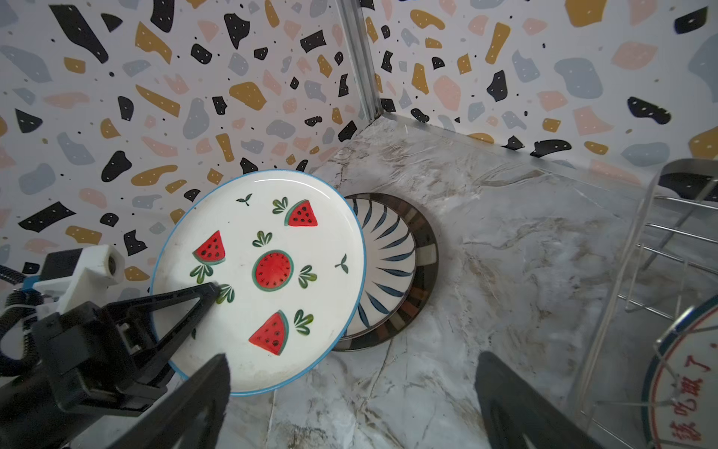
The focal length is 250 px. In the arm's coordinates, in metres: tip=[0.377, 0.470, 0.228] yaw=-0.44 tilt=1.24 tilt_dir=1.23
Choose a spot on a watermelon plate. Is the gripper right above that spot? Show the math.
Watermelon plate: pixel (272, 268)
Going straight down, the gripper lands at: (414, 436)
Gap right in the image: about -0.110 m
Gap up in the image: about 0.115 m
Image right, in the arm's axes = (cos(yaw), sin(yaw)) = (cos(-0.44), sin(-0.44)) = (0.905, -0.426)
Image up, in the arm's axes = (-sin(yaw), cos(yaw)) = (0.426, 0.905)
Move = gap right * image right + gap up * image up = -0.110 * (0.905, -0.426) + 0.115 * (0.426, 0.905) = (-0.051, 0.151) m
Goal = tip + move = (0.377, 0.470) + (-0.051, 0.151) = (0.326, 0.621) m
Length of the move = sqrt((-0.051)^2 + 0.151^2) = 0.159 m
Lined up (within 0.02 m)? 0.159 >= 0.02, so no
